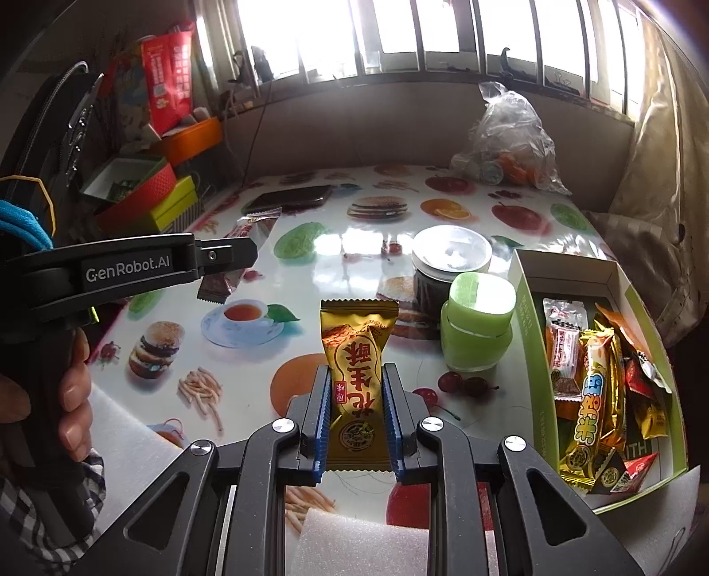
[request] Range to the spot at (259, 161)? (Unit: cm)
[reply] 61.7 centimeters
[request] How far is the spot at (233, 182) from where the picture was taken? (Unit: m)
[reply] 0.659 meters
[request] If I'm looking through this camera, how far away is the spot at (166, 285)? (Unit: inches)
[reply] 3.2 inches
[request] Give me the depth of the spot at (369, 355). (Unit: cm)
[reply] 11.2 centimeters
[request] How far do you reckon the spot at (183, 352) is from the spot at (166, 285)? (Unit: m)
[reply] 0.219 meters
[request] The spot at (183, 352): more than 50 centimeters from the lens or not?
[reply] no
